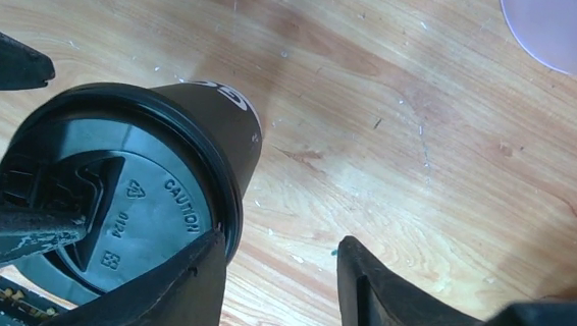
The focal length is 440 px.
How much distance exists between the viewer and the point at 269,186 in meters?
0.272

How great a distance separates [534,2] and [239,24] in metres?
0.143

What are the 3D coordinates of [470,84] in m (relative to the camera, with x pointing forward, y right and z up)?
(0.232, 0.097, 0.042)

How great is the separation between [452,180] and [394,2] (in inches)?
4.08

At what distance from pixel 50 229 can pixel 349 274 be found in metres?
0.095

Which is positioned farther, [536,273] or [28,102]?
[28,102]

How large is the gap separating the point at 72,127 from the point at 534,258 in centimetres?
25.6

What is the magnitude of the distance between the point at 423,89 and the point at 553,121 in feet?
0.232

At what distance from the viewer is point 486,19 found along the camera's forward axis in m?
0.221

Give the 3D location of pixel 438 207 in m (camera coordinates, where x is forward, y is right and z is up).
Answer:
(0.257, 0.089, -0.026)

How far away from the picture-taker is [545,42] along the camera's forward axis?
190 millimetres

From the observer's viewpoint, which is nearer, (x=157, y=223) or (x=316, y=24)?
(x=157, y=223)

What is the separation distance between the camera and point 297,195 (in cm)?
27.1

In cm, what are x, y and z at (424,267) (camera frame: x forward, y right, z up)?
(27.2, 8.6, -6.6)

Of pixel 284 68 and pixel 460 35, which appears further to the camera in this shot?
pixel 284 68

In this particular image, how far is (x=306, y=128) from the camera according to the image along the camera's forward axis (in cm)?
25.6

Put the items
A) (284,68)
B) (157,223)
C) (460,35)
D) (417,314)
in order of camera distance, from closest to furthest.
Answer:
1. (417,314)
2. (157,223)
3. (460,35)
4. (284,68)

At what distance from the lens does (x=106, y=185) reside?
0.498 ft

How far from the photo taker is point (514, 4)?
0.207 m

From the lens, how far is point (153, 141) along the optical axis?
0.143 meters

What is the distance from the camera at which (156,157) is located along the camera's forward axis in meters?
0.145

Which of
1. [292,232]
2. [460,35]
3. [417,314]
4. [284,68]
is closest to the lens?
[417,314]
